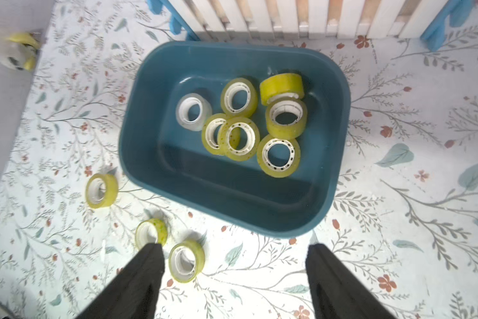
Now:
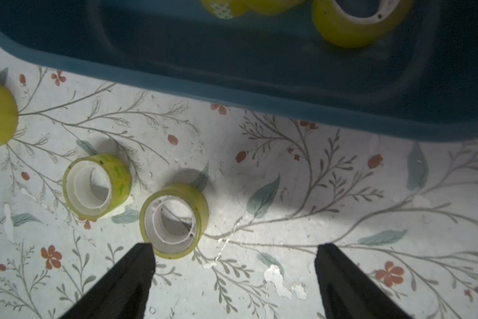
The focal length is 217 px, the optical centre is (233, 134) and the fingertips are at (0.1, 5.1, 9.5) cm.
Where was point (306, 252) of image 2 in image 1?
[255, 292]
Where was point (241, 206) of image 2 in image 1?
[222, 258]
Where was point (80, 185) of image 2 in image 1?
[142, 235]
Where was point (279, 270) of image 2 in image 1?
[240, 301]
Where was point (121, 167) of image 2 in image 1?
[163, 227]
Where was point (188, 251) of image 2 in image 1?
[191, 280]
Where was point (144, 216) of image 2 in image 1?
[171, 256]
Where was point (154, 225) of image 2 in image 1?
[175, 262]
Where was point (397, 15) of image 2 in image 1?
[291, 168]
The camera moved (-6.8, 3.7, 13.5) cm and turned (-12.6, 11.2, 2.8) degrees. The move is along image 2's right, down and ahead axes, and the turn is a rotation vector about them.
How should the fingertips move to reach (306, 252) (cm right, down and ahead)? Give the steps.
In image 1: (255, 292)
Lens distortion: small
With the camera's turn undone = (255, 292) rotated by (12.6, -11.2, -2.8) degrees = (218, 228)
Parallax in x = 218 - 306 = -88 px
Pixels from centre = 218 - 233 = -15 px
Depth = (focal length * move right - pixels from centre * move ahead) / parallax = (217 * (-6.8) - (-15) * 13.5) / (-88) = (-1475.6 - (-202.5)) / (-88) = -1273.1 / (-88) = 14.5 cm
Right of the camera: about 4.9 cm
Down from the camera: about 7.4 cm
From the fingertips = (right, down, depth) - fingertips = (4.9, 7.4, 14.5) - (0.1, 5.1, 9.5) = (4.8, 2.3, 5.0) cm
Between the fingers? no
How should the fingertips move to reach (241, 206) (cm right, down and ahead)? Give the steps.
In image 1: (222, 258)
Lens distortion: small
With the camera's turn undone = (222, 258) rotated by (12.6, -11.2, -2.8) degrees = (186, 204)
Parallax in x = 186 - 241 = -55 px
Pixels from centre = 186 - 233 = -47 px
Depth = (focal length * move right - pixels from centre * move ahead) / parallax = (217 * (-6.8) - (-47) * 13.5) / (-55) = (-1475.6 - (-634.5)) / (-55) = -841.1 / (-55) = 15.3 cm
Right of the camera: about 0.6 cm
Down from the camera: about 4.8 cm
From the fingertips = (right, down, depth) - fingertips = (0.6, 4.8, 15.3) - (0.1, 5.1, 9.5) = (0.5, -0.3, 5.8) cm
Between the fingers? no
